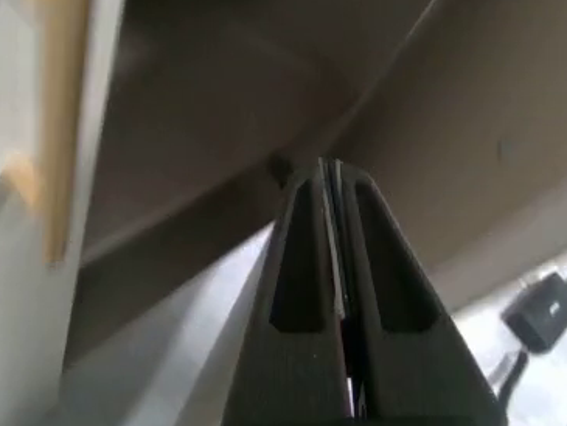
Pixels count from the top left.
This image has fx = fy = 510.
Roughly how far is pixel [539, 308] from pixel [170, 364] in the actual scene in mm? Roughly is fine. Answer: I get 717 mm.
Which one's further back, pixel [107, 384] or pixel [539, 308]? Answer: Pixel [539, 308], it's more distant.
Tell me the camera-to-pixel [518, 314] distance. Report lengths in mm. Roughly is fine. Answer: I'd estimate 990 mm.
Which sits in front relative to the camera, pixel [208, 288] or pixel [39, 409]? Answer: Closer: pixel [39, 409]
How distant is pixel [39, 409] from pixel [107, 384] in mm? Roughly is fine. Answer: About 91 mm apart.
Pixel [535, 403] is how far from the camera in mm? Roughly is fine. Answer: 902 mm.
